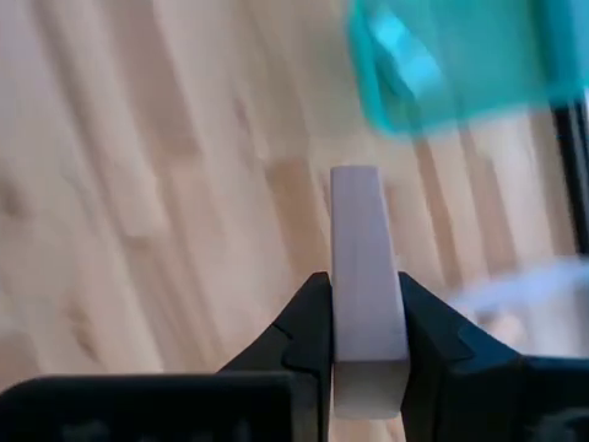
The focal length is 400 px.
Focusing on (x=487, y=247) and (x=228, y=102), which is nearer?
(x=228, y=102)

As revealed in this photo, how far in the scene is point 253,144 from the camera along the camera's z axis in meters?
0.34

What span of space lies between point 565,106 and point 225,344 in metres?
0.38

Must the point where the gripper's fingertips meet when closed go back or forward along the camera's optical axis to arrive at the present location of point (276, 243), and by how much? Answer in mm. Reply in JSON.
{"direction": "forward", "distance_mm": 246}

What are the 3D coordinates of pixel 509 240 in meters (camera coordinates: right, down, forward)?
(0.211, 0.019, 0.375)

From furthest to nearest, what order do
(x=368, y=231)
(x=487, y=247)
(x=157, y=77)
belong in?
(x=487, y=247)
(x=157, y=77)
(x=368, y=231)

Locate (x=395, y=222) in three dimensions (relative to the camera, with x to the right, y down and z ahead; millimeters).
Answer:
(94, 2, 364)

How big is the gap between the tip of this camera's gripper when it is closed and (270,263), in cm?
25.1

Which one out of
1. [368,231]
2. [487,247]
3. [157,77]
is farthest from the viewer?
[487,247]

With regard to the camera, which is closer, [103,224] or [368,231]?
[368,231]

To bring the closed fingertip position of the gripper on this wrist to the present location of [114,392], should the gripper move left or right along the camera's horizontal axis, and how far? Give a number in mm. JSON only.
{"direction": "left", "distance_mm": 33}

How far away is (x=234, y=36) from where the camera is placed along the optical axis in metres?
0.33

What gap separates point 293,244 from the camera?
35.6 centimetres

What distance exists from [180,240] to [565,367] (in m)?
0.33

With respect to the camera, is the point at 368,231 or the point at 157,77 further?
the point at 157,77

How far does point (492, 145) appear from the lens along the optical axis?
362mm

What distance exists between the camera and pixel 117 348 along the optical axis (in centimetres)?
34.9

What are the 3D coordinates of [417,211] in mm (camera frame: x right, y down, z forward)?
(115, -9, 365)

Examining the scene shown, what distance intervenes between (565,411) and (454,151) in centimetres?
35.7

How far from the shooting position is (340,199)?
0.11 meters

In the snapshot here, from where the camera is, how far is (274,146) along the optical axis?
34.3 cm

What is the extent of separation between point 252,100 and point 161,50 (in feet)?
0.26

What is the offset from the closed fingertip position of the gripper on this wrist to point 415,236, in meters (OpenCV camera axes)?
(0.097, -0.004, 0.259)

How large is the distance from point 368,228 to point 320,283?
0.02m

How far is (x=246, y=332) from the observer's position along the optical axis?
36.1 centimetres

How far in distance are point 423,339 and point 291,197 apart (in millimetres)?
286

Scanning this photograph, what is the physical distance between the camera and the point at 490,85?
0.35 m
